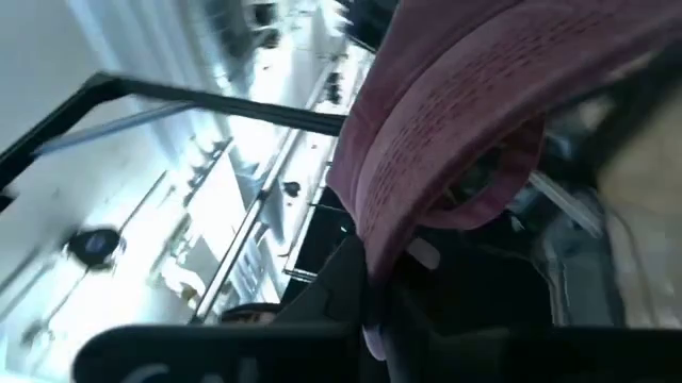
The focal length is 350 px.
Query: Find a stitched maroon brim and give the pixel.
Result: <448, 127>
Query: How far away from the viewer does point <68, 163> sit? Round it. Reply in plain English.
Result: I'd estimate 72 inches.
